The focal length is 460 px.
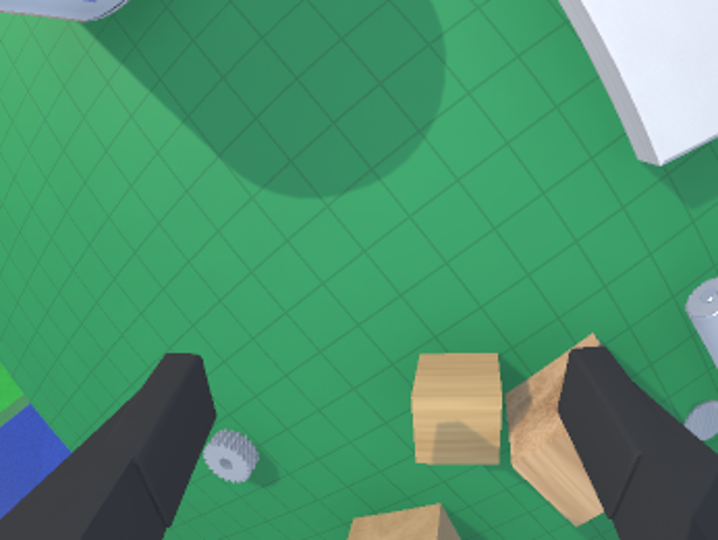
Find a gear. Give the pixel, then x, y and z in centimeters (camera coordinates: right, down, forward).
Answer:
(235, 451), at (-5.7, 8.2, 19.5)

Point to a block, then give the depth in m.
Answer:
[457, 408], 0.142 m

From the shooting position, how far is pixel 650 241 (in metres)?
0.139

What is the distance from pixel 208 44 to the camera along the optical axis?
0.151m

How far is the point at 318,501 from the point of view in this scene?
0.211 meters

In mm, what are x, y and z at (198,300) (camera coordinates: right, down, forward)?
(-68, 13, 186)

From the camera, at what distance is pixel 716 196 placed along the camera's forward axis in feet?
0.418

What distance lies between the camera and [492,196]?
0.147 meters

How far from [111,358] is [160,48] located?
0.150 meters

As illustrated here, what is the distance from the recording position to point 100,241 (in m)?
0.190

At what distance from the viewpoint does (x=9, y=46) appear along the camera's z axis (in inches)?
6.70

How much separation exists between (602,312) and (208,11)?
18.3cm

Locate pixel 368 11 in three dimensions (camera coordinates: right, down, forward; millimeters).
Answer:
(2, -85, 136)

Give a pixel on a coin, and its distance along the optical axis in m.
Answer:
(706, 420), 0.152 m

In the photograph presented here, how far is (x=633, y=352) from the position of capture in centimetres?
15.2
